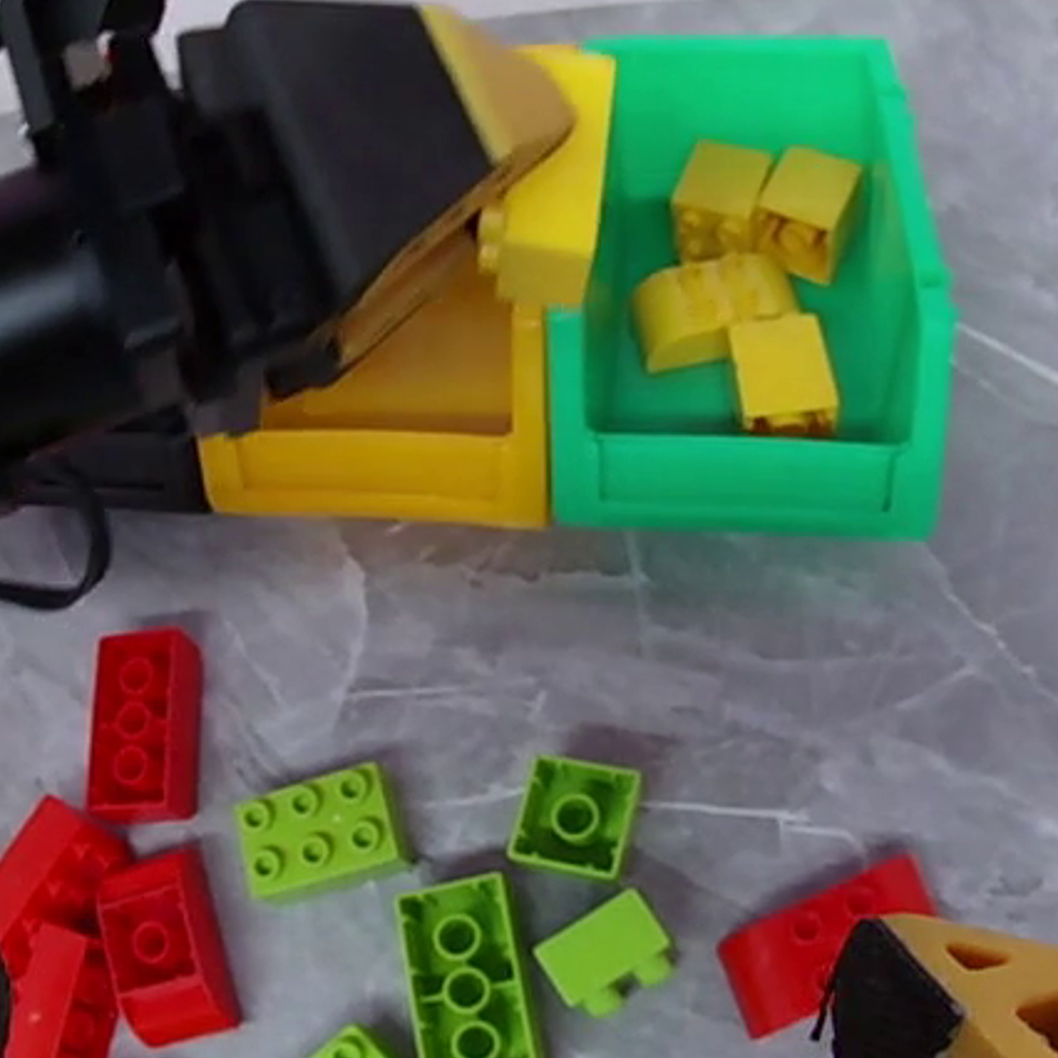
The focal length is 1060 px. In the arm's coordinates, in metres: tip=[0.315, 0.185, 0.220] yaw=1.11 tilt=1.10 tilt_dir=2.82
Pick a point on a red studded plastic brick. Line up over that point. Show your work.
Red studded plastic brick: at (145, 684)
Going straight down, the gripper lands at: (624, 1046)
Gap right in the image: about -0.148 m
Gap up in the image: about 0.122 m
Image right, in the arm's axes = (cos(yaw), sin(yaw)) = (cos(1.11), sin(1.11)) = (0.445, 0.896)
Image up, in the arm's axes = (-sin(yaw), cos(yaw)) = (-0.896, 0.445)
Move = gap right * image right + gap up * image up = -0.148 * (0.445, 0.896) + 0.122 * (-0.896, 0.445) = (-0.175, -0.078) m
Target = tip + move = (0.315, 0.185) + (-0.175, -0.078) = (0.140, 0.107) m
Distance to move = sqrt((-0.175)^2 + (-0.078)^2) = 0.192 m
Lined up before moving (within 0.02 m)? 0.192 >= 0.02, so no
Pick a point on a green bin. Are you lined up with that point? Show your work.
Green bin: at (646, 453)
Going straight down, the gripper lands at: (624, 1046)
Gap right in the image: about 0.026 m
Gap up in the image: about 0.167 m
Image right, in the arm's axes = (cos(yaw), sin(yaw)) = (cos(1.11), sin(1.11)) = (0.445, 0.896)
Image up, in the arm's axes = (-sin(yaw), cos(yaw)) = (-0.896, 0.445)
Move = gap right * image right + gap up * image up = 0.026 * (0.445, 0.896) + 0.167 * (-0.896, 0.445) = (-0.138, 0.098) m
Target = tip + move = (0.315, 0.185) + (-0.138, 0.098) = (0.177, 0.283) m
Distance to move = sqrt((-0.138)^2 + 0.098^2) = 0.169 m
Lined up (within 0.02 m)? 0.169 >= 0.02, so no
